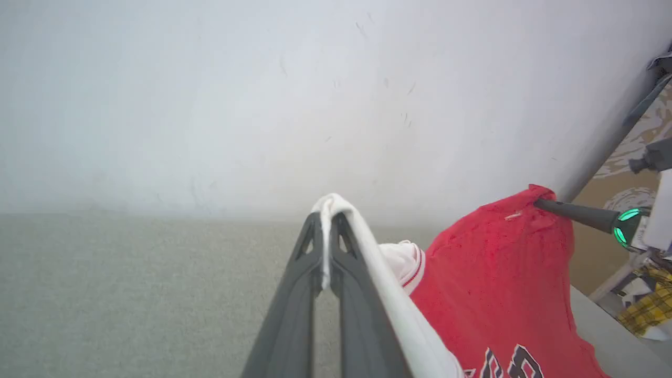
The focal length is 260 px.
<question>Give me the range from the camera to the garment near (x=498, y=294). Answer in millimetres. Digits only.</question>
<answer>287</answer>
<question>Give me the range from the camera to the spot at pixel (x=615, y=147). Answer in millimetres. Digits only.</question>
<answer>932</answer>
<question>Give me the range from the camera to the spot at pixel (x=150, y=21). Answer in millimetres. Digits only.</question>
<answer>333</answer>
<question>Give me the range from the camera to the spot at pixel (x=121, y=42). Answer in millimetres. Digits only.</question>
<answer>334</answer>
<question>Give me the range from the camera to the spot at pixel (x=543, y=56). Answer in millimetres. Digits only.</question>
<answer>599</answer>
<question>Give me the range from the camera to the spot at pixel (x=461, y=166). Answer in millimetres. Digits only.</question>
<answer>700</answer>
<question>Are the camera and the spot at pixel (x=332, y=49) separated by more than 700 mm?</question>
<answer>no</answer>
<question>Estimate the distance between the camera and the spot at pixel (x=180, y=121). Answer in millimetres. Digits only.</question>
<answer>412</answer>
